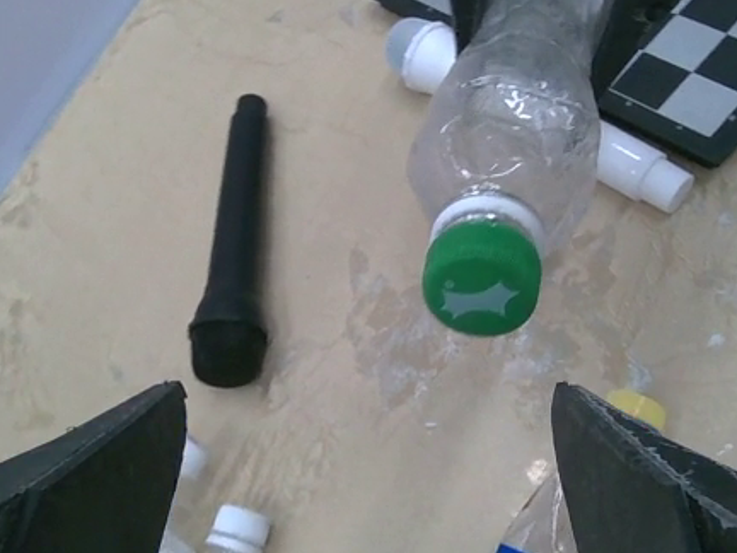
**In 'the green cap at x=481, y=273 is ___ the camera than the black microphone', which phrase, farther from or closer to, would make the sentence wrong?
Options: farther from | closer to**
farther from

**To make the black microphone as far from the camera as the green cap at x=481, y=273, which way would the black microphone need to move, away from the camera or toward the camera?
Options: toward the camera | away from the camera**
toward the camera

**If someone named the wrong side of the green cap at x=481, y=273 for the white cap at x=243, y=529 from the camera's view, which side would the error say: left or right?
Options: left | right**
right

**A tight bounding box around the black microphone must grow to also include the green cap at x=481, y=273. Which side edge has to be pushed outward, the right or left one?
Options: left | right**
right

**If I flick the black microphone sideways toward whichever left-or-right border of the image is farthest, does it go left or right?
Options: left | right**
right

